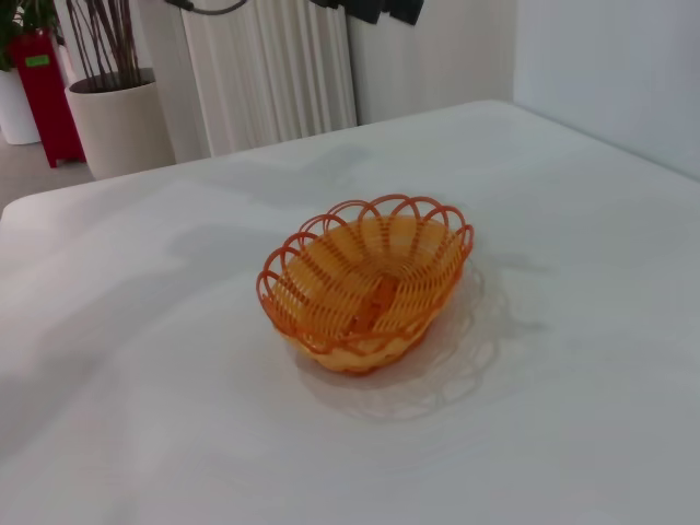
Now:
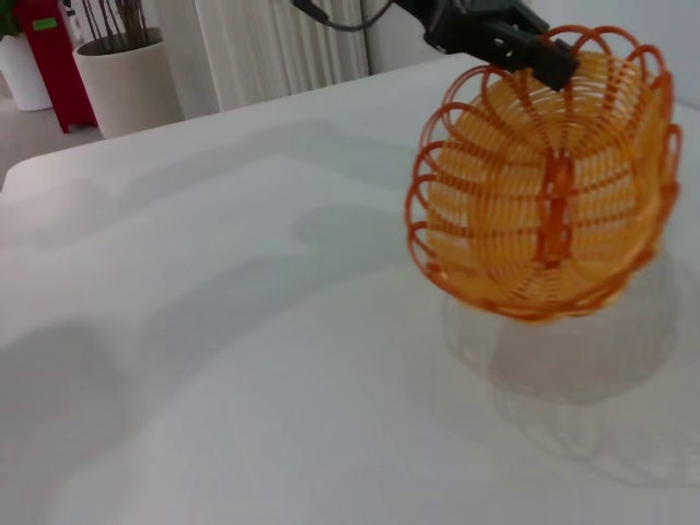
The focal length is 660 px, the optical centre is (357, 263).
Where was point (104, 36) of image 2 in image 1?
[97, 75]
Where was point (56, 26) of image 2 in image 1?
[48, 64]
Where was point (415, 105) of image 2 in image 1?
[403, 154]
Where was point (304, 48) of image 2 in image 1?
[294, 92]
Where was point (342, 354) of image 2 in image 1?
[334, 393]
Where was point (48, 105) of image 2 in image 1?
[37, 139]
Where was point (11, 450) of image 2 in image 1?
[9, 481]
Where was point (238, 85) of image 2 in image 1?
[228, 126]
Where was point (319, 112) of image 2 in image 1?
[312, 157]
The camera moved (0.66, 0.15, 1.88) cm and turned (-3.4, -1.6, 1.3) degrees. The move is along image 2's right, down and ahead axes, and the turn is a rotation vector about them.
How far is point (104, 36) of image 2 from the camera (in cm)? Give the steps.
Match in image 1: (97, 75)
Lens distortion: small
Without the rotation = (97, 75) rotated by (3.4, 1.6, -1.3) degrees = (109, 40)
Parallax in x = 109 - 104 = 5 px, too small to triangulate
Estimated depth ≈ 231.7 cm
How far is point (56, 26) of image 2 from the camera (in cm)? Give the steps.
Match in image 1: (48, 64)
Lens distortion: small
Without the rotation = (48, 64) rotated by (3.4, 1.6, -1.3) degrees = (60, 30)
Parallax in x = 60 - 56 = 4 px, too small to triangulate
Estimated depth ≈ 255.4 cm
